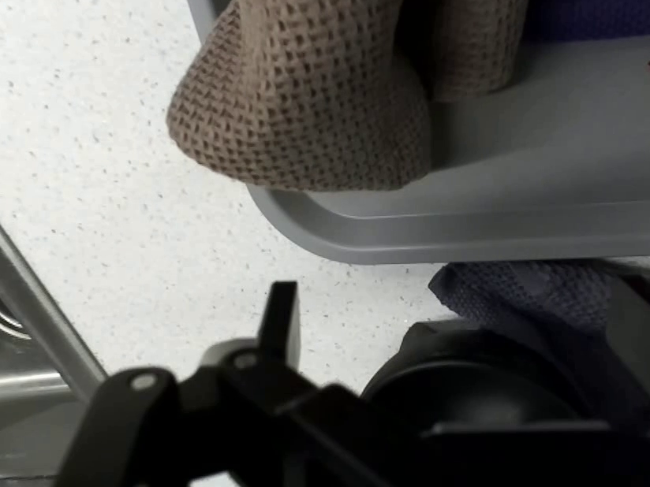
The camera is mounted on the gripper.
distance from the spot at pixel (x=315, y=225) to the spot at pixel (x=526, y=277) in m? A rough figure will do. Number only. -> 0.11
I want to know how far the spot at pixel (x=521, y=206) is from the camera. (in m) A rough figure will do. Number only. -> 0.28
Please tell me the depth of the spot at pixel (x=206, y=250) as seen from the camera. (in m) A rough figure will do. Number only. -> 0.35
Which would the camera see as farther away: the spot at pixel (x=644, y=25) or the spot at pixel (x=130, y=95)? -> spot at pixel (x=130, y=95)
